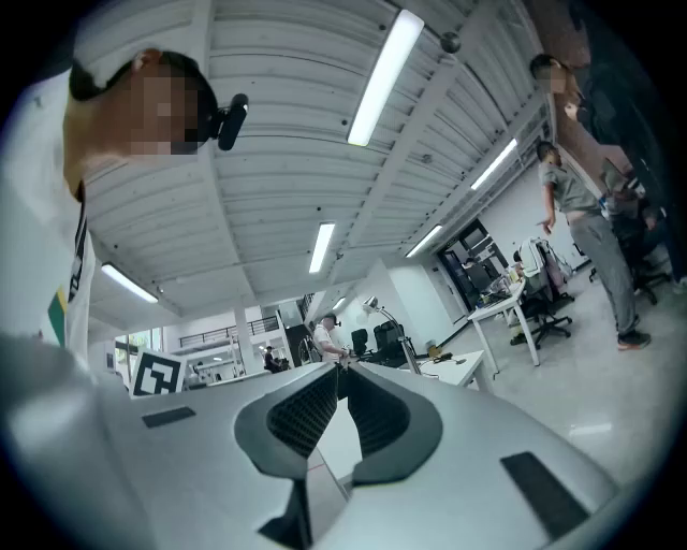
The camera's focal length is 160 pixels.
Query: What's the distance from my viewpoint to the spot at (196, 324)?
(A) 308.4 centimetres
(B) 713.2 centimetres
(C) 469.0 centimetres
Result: (A) 308.4 centimetres
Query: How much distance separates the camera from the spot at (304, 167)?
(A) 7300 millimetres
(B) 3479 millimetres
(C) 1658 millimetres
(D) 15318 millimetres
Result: (C) 1658 millimetres
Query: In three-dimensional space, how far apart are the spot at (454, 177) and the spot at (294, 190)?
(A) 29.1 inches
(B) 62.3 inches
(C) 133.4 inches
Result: (C) 133.4 inches
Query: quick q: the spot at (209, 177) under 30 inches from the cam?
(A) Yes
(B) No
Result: (B) No
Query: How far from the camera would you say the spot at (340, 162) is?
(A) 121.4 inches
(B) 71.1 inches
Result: (B) 71.1 inches
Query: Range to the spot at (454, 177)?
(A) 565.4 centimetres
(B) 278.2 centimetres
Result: (B) 278.2 centimetres
